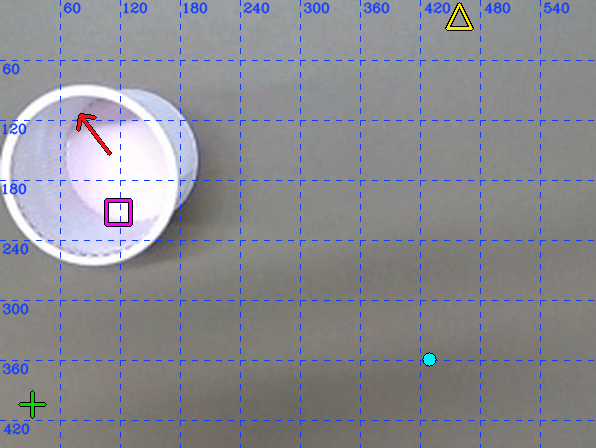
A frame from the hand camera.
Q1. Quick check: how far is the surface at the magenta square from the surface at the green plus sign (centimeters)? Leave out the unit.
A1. 14.4

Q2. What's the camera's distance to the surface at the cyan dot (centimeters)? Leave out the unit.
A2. 54.2

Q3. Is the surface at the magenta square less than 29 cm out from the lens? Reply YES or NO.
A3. NO

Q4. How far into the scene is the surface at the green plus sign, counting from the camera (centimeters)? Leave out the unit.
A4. 55.3

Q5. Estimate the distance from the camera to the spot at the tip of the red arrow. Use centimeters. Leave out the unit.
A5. 50.2

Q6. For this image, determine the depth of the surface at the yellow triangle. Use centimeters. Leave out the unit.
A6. 50.5

